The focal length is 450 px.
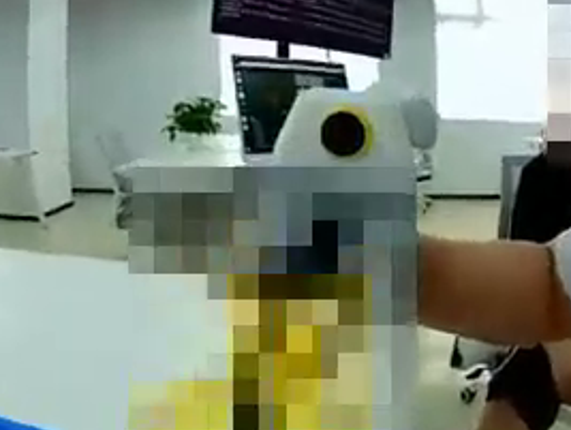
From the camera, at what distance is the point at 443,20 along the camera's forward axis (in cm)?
430.2

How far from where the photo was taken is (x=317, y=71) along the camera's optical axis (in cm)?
108.0

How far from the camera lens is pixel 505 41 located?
4238 mm

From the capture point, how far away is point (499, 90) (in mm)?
4376

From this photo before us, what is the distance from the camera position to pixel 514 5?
162.53 inches

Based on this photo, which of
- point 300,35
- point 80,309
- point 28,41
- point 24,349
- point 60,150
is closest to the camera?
point 24,349

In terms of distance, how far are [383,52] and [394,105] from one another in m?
1.02

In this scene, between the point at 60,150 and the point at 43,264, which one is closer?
the point at 43,264

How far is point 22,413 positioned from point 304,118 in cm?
41.8

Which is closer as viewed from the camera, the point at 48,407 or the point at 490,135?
the point at 48,407

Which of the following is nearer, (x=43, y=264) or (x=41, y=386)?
(x=41, y=386)

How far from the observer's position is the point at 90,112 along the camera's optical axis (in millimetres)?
4781

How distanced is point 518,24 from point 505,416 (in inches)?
185.33

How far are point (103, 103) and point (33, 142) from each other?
1.14 m

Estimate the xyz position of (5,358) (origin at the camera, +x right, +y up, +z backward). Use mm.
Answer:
(-354, -196, -479)

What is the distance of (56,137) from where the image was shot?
4220mm

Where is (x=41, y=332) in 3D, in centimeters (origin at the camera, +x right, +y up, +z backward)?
(-34.1, -17.6, -55.9)

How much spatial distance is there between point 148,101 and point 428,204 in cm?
328.2

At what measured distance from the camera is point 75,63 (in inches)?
184.14

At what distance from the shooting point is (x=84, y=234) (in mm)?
3476

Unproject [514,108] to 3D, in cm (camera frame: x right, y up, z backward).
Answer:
(253.3, 110.2, -438.5)

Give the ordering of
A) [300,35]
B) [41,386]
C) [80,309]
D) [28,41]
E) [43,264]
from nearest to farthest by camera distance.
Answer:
[41,386] → [80,309] → [43,264] → [300,35] → [28,41]

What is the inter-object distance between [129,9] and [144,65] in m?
0.71
